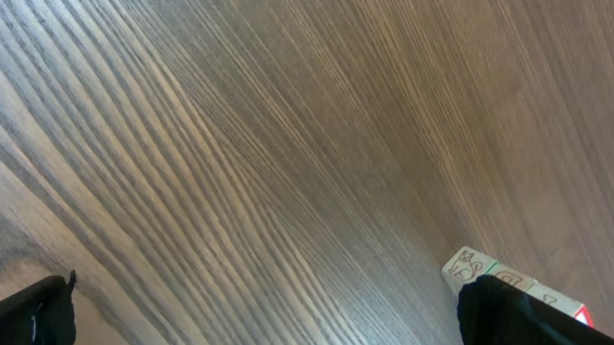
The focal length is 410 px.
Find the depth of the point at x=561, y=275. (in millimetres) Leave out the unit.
407
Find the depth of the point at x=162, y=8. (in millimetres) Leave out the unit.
203
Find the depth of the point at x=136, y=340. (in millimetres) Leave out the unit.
235
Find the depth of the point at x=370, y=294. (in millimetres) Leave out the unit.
306
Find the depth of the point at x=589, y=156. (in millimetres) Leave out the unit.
389
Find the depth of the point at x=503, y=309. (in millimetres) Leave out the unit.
87
